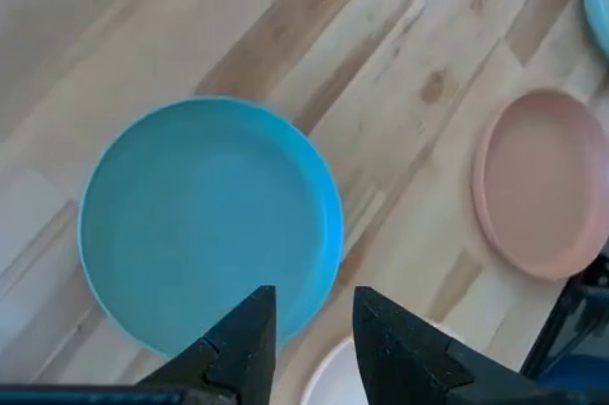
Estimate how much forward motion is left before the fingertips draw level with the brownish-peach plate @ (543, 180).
0.322 metres more.
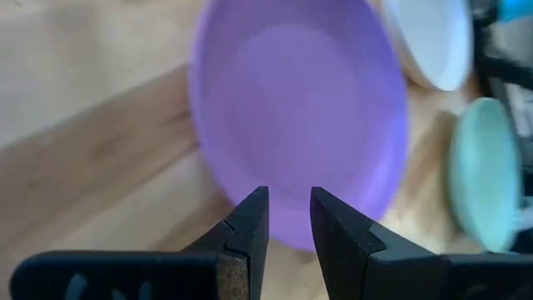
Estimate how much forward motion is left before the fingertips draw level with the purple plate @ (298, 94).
0.109 metres more.
